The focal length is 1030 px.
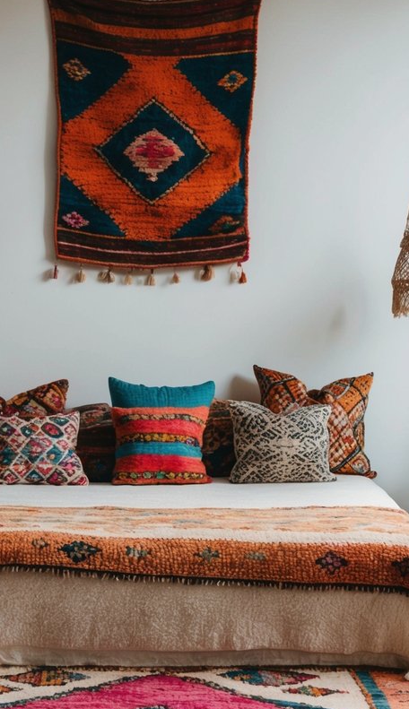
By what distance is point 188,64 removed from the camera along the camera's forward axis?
16.3 ft

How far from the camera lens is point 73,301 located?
16.1ft

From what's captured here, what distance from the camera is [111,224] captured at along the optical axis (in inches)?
193

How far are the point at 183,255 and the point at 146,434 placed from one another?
3.14ft

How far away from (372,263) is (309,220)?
0.36 metres

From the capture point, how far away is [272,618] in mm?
3187

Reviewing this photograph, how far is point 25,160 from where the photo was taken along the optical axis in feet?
16.1

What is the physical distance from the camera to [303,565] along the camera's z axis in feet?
10.4

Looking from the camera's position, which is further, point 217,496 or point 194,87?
point 194,87

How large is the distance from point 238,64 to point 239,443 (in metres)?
1.80

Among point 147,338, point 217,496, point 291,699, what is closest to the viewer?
point 291,699

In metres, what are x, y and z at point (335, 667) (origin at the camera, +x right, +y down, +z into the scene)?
(0.42, 1.01, 3.25)

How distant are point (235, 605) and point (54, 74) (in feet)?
9.29

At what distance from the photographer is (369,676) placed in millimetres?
3165

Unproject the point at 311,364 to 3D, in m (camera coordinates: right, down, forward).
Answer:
(0.51, 0.05, 4.95)

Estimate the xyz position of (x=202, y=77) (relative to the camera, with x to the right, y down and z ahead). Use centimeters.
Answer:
(-1, -130, 496)

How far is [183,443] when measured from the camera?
445 centimetres

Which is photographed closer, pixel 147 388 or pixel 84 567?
pixel 84 567

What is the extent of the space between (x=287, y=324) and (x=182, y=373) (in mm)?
549

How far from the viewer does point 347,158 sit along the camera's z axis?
16.2ft

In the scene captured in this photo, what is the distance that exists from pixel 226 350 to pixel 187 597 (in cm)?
194

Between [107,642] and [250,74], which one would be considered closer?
[107,642]

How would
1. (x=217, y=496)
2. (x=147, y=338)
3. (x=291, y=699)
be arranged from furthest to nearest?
1. (x=147, y=338)
2. (x=217, y=496)
3. (x=291, y=699)
